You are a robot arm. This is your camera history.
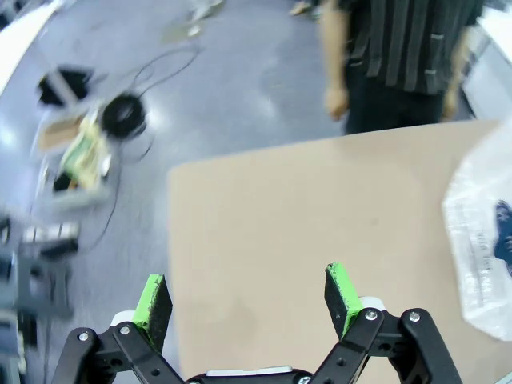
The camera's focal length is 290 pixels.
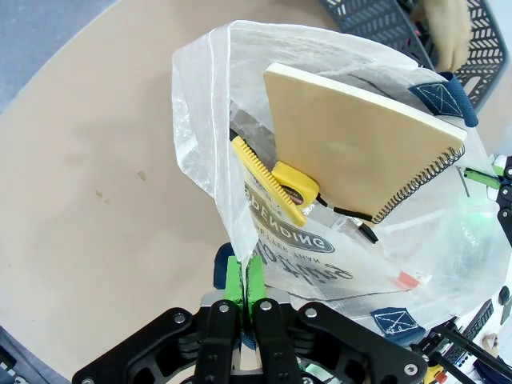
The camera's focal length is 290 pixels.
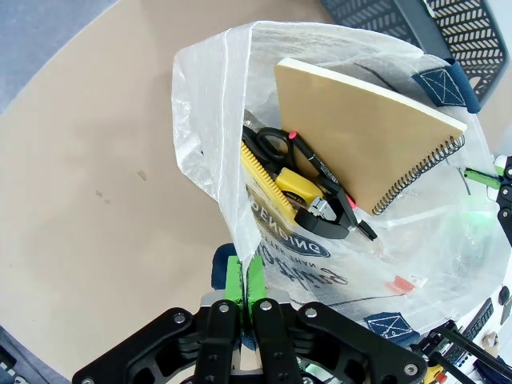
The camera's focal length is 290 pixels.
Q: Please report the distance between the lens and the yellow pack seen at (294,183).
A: 0.269 metres
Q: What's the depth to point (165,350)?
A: 0.088 metres
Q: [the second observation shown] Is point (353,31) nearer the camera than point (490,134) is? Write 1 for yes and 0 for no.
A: 1
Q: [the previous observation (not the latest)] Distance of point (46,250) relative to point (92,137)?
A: 0.167 metres
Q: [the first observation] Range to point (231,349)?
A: 0.441 metres
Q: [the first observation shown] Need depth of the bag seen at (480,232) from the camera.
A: 0.464 metres
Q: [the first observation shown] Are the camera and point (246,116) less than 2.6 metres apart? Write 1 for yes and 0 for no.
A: 1
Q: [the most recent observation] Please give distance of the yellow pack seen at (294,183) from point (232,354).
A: 0.203 metres
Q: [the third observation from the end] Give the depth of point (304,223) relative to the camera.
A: 0.514 metres
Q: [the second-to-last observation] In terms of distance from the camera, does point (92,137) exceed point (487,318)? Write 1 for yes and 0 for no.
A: 0
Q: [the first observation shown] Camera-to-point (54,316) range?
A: 1.266 metres
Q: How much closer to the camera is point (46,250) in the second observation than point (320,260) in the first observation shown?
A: 0.174 metres
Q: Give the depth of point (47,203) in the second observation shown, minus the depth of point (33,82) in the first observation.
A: -2.088 metres
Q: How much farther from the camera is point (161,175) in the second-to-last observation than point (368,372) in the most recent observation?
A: 0.262 metres
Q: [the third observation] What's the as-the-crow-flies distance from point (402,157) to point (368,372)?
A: 0.173 metres
